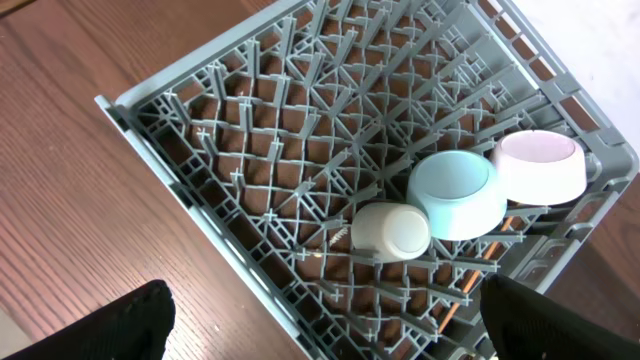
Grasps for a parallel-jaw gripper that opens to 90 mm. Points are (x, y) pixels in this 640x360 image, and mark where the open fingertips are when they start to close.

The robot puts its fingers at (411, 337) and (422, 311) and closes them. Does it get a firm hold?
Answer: Yes

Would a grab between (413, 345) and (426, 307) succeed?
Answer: Yes

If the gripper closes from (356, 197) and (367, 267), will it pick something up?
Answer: No

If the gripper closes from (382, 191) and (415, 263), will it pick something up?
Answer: Yes

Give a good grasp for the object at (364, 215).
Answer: [[393, 272], [394, 194]]

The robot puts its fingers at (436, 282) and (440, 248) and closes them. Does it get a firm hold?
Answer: No

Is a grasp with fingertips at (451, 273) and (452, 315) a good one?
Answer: Yes

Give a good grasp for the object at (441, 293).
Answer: [[443, 307], [446, 279]]

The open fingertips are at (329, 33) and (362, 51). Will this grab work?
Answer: Yes

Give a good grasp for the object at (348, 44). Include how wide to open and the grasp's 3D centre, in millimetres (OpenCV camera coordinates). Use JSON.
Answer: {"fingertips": [[333, 39], [356, 51]], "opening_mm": 37, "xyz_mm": [32, -192, 461]}

